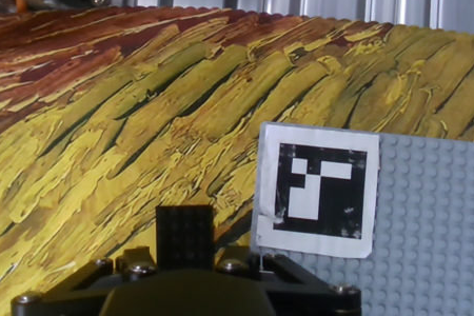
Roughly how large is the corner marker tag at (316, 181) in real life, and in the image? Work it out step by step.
True size ≈ 7.1 cm
Edge pixels: (311, 252), (321, 128)
Apparent size = √((321 - 311)² + (252 - 128)²) = 124 px
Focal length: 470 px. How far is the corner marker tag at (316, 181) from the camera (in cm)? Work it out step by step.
Distance from the camera = focal length · true size / apparent size = 470 · 7.1 / 124 = 26.9 cm
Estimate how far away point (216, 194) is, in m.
0.28
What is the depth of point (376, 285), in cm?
26.9
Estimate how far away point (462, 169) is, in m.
0.27
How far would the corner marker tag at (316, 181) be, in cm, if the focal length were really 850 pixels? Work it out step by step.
Distance from the camera = focal length · true size / apparent size = 850 · 7.1 / 124 = 48.7 cm
